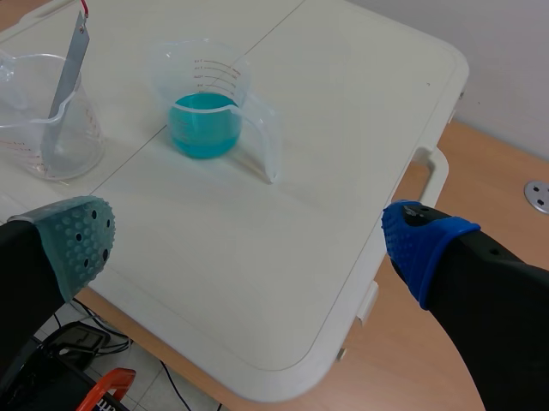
How far is the plate near x=69, y=63 to the spot at x=244, y=295 (centimeters)? Digits only.
24.6
The plate near x=69, y=63 — depth (centimeters)? Digits only.
27.4
From the camera's point of view, which is nearer: the spot at x=327, y=35 or the spot at x=244, y=295?
spot at x=244, y=295
Which is at a greater distance from the camera, the spot at x=473, y=78 or the spot at x=252, y=217?
spot at x=473, y=78
